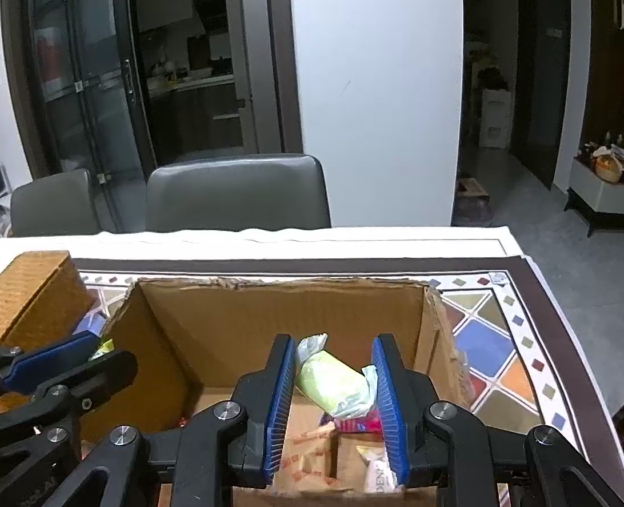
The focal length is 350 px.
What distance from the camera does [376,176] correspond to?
1.319 meters

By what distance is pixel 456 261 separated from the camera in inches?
19.38

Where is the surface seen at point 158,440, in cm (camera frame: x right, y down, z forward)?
(-3.9, 4.6, 7.2)

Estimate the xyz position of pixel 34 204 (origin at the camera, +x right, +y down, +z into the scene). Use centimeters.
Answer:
(-78.8, -13.4, 76.0)

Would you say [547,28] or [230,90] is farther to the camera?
[230,90]

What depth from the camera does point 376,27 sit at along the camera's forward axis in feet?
3.275

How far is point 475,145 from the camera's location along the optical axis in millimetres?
3089

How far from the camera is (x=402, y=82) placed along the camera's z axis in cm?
110.1

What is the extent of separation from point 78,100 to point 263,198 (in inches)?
57.49

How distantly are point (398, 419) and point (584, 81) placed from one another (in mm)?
2498

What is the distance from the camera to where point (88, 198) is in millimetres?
760

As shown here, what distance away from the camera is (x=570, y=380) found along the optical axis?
0.948ft

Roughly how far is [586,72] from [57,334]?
264.3 centimetres

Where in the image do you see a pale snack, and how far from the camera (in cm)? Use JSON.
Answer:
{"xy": [334, 382], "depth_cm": 11.6}

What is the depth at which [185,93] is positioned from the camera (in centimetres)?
302.3

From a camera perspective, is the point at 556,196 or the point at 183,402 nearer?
the point at 183,402

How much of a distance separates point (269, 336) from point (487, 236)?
42.6cm

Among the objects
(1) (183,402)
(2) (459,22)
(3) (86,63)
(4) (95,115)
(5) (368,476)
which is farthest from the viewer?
(4) (95,115)
